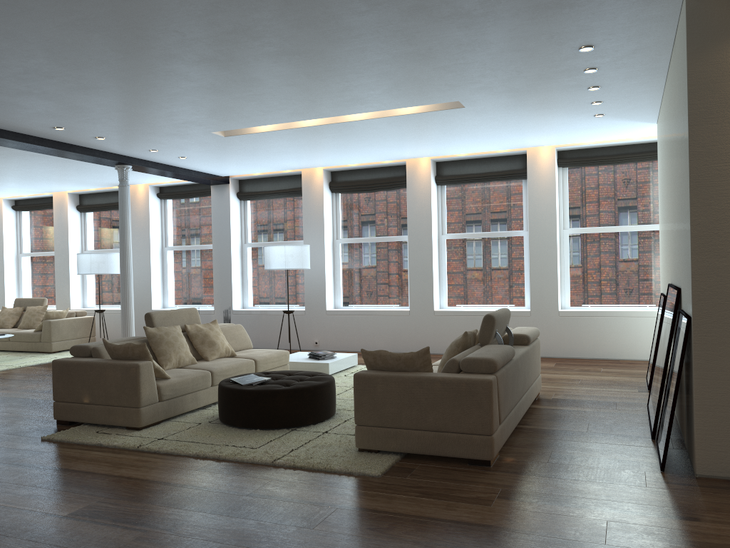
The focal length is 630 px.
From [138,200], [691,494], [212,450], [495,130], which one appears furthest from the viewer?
[138,200]

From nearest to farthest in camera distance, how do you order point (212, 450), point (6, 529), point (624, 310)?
1. point (6, 529)
2. point (212, 450)
3. point (624, 310)

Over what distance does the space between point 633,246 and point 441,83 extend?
4.66m

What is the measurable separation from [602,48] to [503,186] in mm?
4777

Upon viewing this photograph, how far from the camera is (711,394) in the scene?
3.87 m

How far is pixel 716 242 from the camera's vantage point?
3848 millimetres

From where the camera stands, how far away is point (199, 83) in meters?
5.54

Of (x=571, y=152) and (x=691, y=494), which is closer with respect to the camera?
(x=691, y=494)

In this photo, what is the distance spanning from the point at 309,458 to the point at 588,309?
238 inches

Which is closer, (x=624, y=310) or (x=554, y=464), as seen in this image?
(x=554, y=464)

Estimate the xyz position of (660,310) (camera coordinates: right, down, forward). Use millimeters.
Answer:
(3183, 388, 6810)

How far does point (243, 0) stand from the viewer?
388cm

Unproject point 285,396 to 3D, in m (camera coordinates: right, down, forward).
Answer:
(-0.66, 1.01, 5.24)

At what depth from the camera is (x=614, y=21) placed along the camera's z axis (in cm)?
435

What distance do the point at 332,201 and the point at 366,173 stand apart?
30.9 inches

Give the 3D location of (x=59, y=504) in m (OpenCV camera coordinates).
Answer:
(-1.79, 1.35, 3.70)

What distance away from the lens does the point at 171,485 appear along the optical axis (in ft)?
13.1

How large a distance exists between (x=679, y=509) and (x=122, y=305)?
301 inches

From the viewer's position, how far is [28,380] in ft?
26.8

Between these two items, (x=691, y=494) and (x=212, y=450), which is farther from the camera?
(x=212, y=450)

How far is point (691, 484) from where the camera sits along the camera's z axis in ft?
12.4

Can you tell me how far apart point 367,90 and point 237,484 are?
3.68 meters

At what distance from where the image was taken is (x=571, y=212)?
9281 mm
